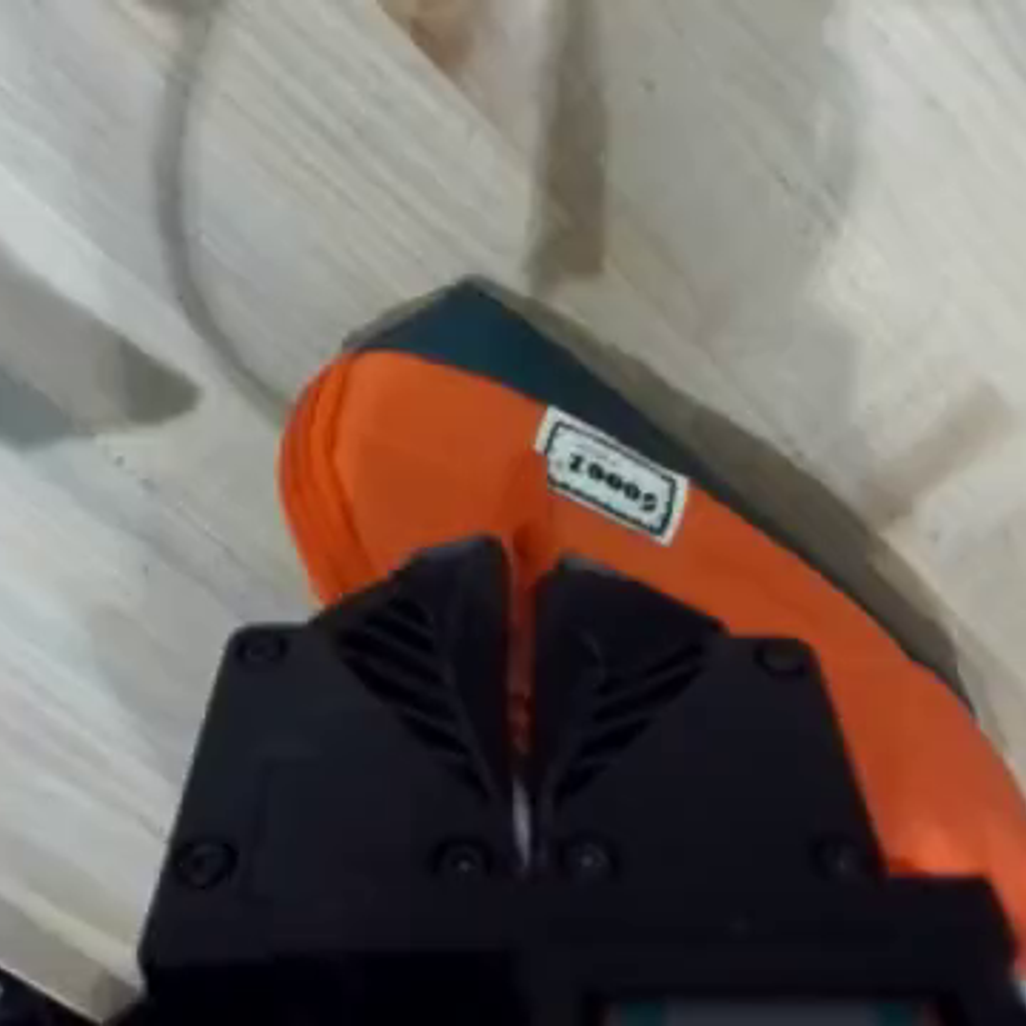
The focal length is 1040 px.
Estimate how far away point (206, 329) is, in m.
0.269
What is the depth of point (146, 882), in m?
0.374
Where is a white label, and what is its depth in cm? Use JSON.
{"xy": [599, 471], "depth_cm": 23.2}
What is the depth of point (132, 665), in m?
0.325
